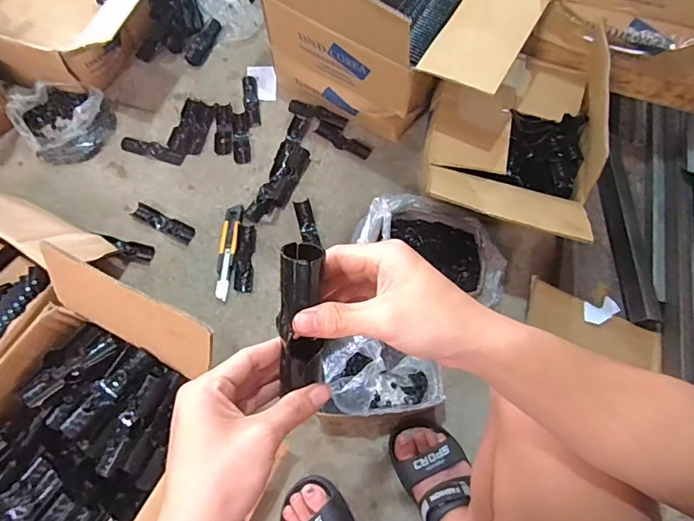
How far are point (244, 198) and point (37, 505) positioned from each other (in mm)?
561

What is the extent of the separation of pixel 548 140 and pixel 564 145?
2.9cm

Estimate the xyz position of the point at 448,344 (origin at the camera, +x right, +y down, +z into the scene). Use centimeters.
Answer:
(6.7, 5.4, 30.7)

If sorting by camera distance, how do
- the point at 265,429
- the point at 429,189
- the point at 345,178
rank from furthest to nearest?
the point at 345,178 > the point at 429,189 > the point at 265,429

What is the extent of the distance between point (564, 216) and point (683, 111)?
459mm

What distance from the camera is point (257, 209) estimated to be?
932 millimetres

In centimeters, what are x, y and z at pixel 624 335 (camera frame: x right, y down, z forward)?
(48.7, 13.2, 80.3)

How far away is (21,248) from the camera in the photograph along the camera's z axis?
30.94 inches

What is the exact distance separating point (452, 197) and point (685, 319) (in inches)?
19.20

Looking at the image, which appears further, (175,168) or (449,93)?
(175,168)

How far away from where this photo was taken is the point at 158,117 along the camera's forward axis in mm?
1034

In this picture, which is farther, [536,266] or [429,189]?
[536,266]

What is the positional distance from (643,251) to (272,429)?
81.3 cm

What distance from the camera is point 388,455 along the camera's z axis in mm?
777

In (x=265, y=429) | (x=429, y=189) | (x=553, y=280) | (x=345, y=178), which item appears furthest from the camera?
(x=345, y=178)

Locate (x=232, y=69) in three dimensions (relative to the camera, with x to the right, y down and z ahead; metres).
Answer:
(-0.258, -0.434, 1.081)

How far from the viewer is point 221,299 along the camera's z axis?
2.843 ft

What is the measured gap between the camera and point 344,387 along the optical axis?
0.708 metres

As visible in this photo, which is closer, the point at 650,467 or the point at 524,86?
the point at 650,467

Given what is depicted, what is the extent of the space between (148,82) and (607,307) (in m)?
1.058

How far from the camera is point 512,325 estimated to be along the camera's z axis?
318 millimetres

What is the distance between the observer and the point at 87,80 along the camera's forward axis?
1.016 m

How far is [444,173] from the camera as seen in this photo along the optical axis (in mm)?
772
